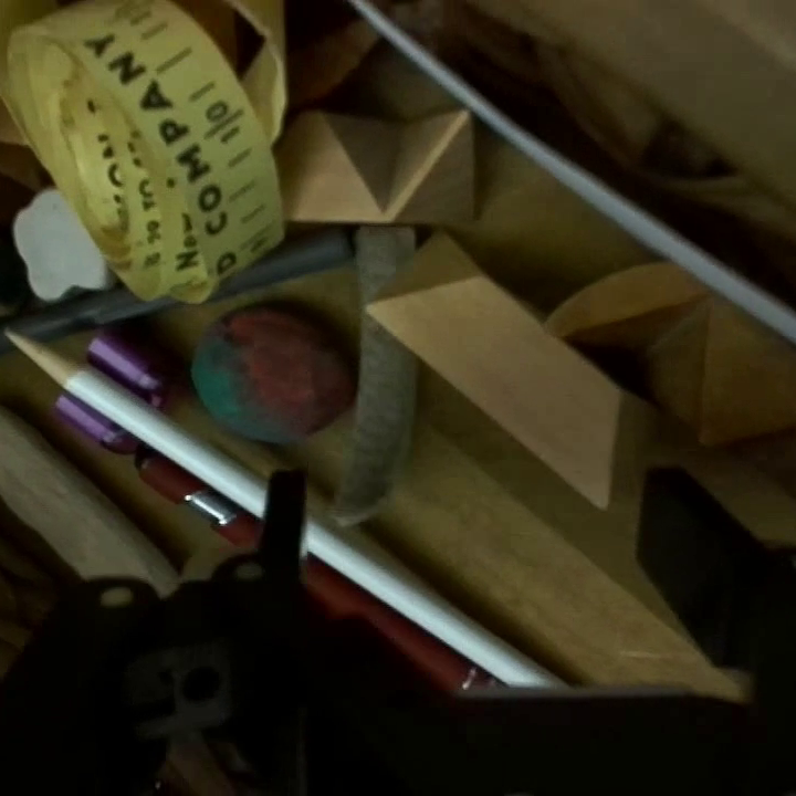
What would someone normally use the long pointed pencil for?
A pencil is normally used for writing or drawing.
gripper aperture needed for the coloured ball at x=272, y=374 (centimeters)? Just the number.
3.6
How much distance separates the camera from the dark stick at x=303, y=257 (centimeters)? Just the number.
17.4
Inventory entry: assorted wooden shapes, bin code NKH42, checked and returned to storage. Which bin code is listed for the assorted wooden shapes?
Bin code NKH42
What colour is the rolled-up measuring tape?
The measuring tape is yellow.
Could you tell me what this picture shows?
It shows a close-up of a cluttered collection of small items, including a coiled tape measure, a pencil, a roundish multicoloured lump and several angular wooden pieces, with dark gripper parts at the bottom.
